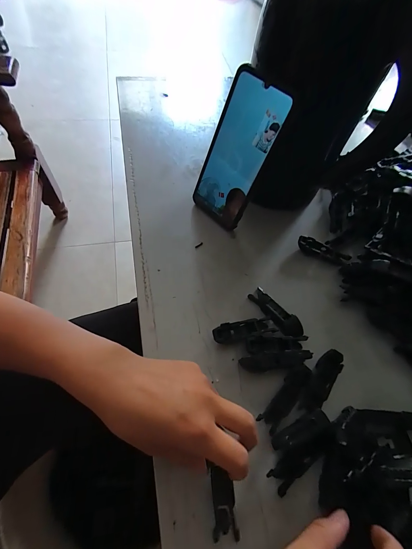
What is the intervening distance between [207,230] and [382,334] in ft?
0.81

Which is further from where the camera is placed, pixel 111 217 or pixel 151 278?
pixel 111 217

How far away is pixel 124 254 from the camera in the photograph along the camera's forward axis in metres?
0.95

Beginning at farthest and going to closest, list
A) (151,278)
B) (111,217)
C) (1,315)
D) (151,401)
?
(111,217), (151,278), (1,315), (151,401)

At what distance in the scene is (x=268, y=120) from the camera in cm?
27.2

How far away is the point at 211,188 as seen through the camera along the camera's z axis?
35.8cm

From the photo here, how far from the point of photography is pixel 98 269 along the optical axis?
0.93 metres

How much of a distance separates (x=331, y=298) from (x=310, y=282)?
0.03 metres

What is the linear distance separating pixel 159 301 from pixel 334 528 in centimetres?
24.0

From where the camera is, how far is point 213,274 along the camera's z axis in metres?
0.34

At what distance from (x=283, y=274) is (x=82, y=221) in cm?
99.0

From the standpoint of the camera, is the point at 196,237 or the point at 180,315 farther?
the point at 196,237

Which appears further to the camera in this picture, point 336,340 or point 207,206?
point 207,206

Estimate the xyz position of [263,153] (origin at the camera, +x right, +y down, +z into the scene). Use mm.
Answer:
(63, -133, 292)

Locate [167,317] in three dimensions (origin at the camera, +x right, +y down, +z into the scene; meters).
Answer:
(-0.044, 0.049, 0.298)

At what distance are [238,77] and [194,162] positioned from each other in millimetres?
176

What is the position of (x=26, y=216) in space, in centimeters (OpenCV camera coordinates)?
(-44.7, -14.5, 66.3)

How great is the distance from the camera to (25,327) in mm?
228

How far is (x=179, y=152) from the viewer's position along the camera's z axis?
0.45m

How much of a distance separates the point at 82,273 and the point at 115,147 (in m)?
0.74

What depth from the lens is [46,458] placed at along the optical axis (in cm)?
45.7

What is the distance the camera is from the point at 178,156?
0.44 meters

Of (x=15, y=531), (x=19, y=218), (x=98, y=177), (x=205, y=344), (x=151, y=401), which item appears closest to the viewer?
(x=151, y=401)
